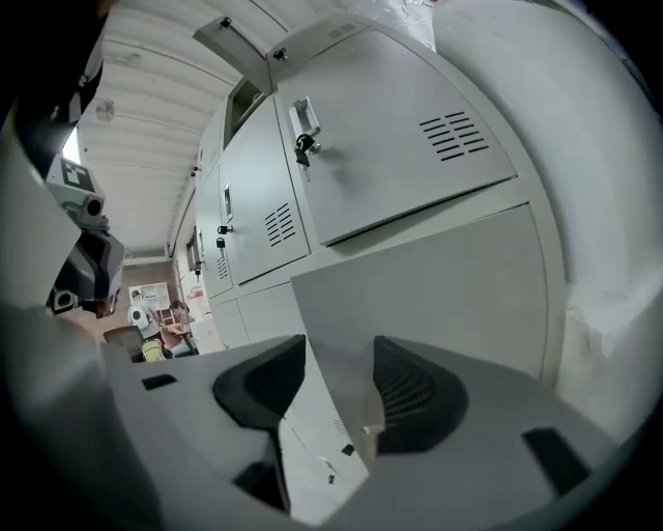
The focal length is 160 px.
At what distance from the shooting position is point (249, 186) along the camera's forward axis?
310 mm

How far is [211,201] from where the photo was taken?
0.429 metres

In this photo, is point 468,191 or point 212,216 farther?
point 212,216

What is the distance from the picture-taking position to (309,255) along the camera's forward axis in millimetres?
246

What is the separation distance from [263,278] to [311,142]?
10.21 inches

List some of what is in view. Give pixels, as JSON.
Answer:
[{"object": "door panel", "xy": [435, 302]}]

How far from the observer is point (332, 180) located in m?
0.196

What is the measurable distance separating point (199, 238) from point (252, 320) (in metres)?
0.449

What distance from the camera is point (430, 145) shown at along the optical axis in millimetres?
141

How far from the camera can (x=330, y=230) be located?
0.665 feet

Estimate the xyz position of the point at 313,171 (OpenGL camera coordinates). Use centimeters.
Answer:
(-3.0, 13.2, -20.7)

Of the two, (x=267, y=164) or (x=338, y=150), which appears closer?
(x=338, y=150)

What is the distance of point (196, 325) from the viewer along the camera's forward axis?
39.06 inches

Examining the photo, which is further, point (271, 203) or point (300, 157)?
point (271, 203)

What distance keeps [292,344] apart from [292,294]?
0.194 metres

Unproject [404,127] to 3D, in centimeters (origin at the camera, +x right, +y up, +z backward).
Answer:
(8.8, 17.0, -14.9)

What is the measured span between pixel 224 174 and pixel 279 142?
252 millimetres

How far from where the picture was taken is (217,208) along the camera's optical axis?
406mm
